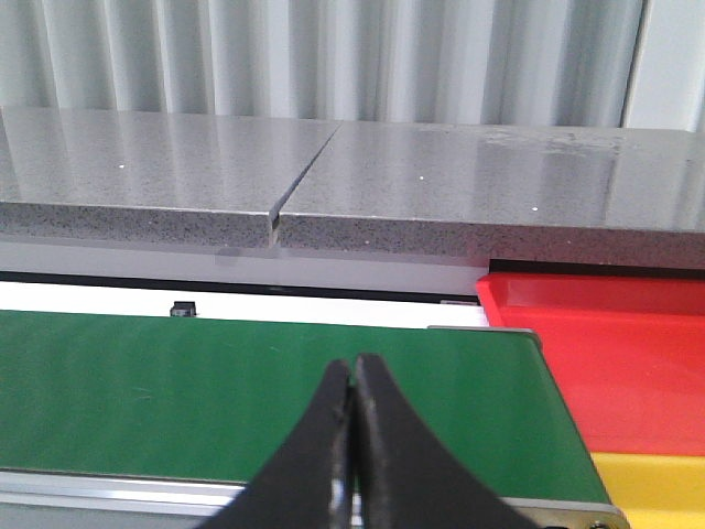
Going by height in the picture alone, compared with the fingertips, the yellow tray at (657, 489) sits lower.
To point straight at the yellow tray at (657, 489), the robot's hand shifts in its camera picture down.
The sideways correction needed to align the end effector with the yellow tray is 18 cm to the right.
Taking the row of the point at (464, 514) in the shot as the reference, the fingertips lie above it.
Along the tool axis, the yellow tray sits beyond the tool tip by 16 cm.
